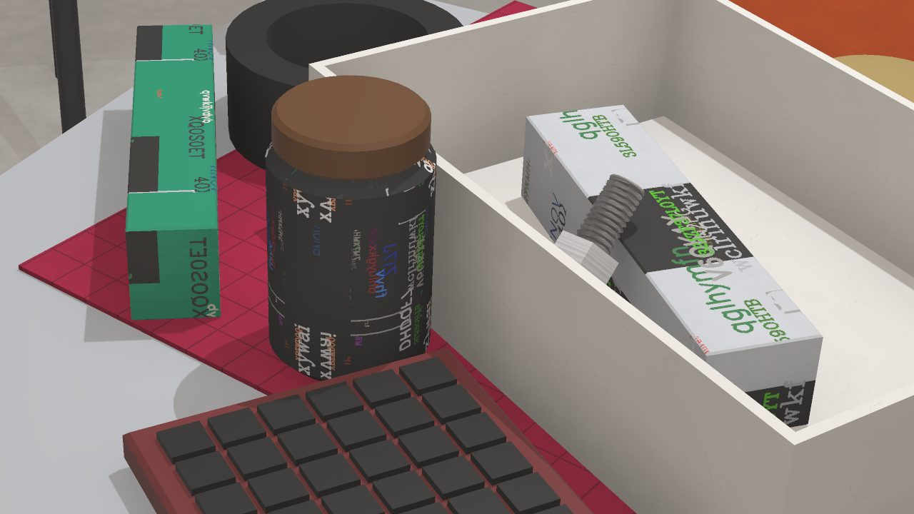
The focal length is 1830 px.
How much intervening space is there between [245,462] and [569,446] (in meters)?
0.120

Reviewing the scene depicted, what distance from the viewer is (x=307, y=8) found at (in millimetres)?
879

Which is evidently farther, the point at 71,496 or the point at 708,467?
the point at 71,496

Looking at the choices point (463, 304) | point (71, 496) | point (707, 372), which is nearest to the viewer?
point (707, 372)

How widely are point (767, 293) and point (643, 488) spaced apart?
9.8cm

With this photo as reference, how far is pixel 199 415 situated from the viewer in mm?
657

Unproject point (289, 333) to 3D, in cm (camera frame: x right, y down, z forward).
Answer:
(-6.3, 2.9, 69.0)

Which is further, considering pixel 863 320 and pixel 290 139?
pixel 863 320

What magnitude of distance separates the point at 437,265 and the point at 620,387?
11.7 centimetres

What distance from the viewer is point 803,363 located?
2.186 feet

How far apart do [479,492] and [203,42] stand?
0.319 m

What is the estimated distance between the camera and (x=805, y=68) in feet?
2.619

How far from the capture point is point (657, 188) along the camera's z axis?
749 millimetres

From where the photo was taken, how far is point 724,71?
84.5 centimetres

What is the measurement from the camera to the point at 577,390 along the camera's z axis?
653 mm

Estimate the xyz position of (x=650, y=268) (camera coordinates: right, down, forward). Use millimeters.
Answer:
(74, 4, 697)

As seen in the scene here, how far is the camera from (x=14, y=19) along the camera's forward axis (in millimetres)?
2583

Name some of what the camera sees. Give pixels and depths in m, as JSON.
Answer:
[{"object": "jar", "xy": [349, 225], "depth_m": 0.655}, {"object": "bolt", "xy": [603, 227], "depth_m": 0.708}]
